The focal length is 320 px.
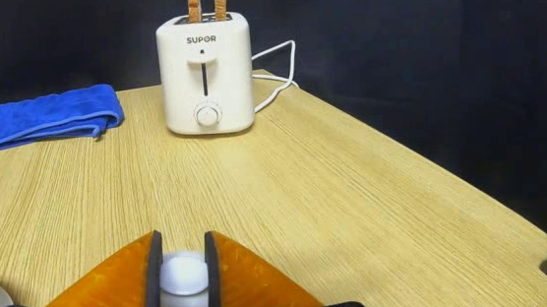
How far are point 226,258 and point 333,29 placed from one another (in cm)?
68.5

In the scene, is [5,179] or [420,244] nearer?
[420,244]

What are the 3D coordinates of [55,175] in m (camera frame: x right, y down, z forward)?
(-0.264, 0.043, 0.323)

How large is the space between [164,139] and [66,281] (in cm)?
28.1

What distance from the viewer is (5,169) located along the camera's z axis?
0.315 meters

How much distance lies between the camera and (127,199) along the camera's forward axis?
30.2 cm

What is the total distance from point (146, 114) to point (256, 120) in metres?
0.192

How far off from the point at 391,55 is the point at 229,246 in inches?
26.88

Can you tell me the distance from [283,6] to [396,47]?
287 millimetres

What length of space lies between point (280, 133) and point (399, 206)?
0.217 m

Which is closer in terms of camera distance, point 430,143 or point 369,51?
point 369,51

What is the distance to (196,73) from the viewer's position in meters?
0.380

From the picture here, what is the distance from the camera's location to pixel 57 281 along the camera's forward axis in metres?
0.189

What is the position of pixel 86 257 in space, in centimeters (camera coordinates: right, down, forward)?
(-14.7, 10.9, 22.1)

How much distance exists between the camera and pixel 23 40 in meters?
0.411

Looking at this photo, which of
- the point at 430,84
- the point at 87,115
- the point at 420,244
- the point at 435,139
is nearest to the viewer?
the point at 420,244

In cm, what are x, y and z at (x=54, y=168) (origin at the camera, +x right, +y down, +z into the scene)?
(-27.8, 3.4, 33.8)

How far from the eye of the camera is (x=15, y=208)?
0.835ft

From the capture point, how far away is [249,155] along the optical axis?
391 millimetres

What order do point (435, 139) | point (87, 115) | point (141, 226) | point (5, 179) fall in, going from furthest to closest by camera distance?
point (435, 139) → point (87, 115) → point (5, 179) → point (141, 226)

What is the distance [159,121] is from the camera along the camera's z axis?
482 mm

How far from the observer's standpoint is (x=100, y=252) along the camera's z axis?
9.06 inches

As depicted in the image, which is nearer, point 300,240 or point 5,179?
point 300,240
